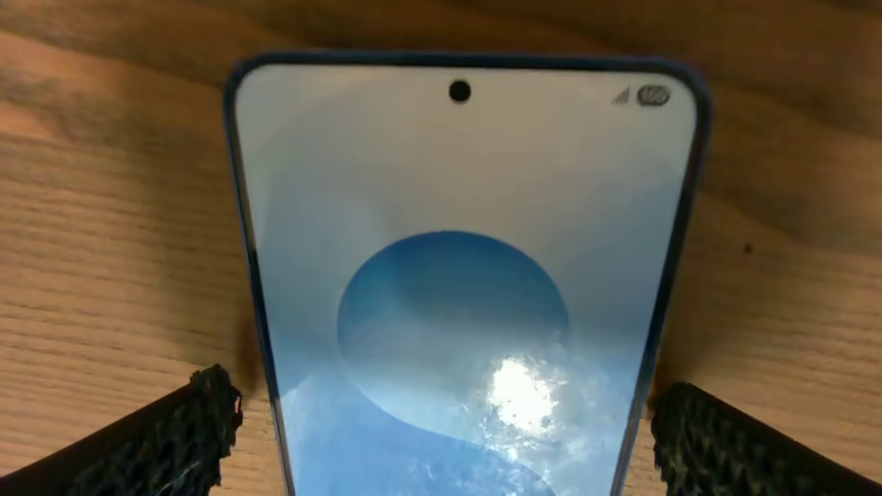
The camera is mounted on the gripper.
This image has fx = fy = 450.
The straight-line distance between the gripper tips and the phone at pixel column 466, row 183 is 5.0 cm.
